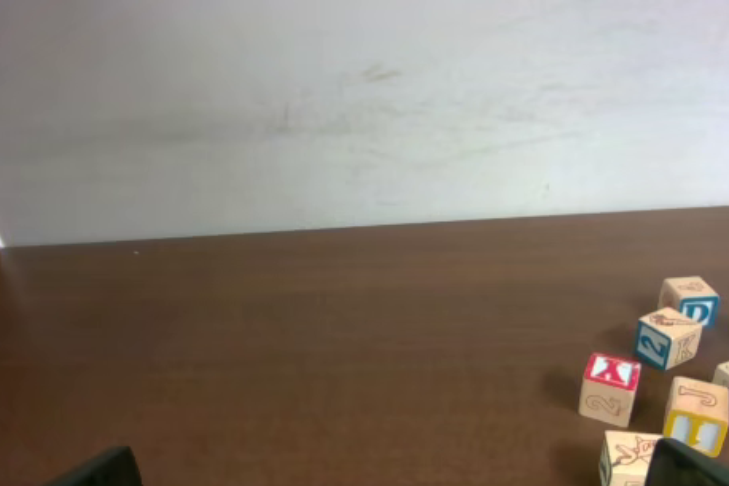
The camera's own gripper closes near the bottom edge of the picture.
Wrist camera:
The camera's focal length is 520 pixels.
**Question:** left/right distance from the fingertips to the red-faced cube at column 613, row 373
(Unit: meters)
**Answer:** 0.136 m to the right.

**Question:** left/right distance from the fingertips to the blue-marked cube at column 688, row 293
(Unit: meters)
**Answer:** 0.224 m to the right.

**Question:** Looking at this photo, what's the depth of the red-faced cube at column 613, row 373 (meters)?
**Answer:** Roughly 0.326 m.

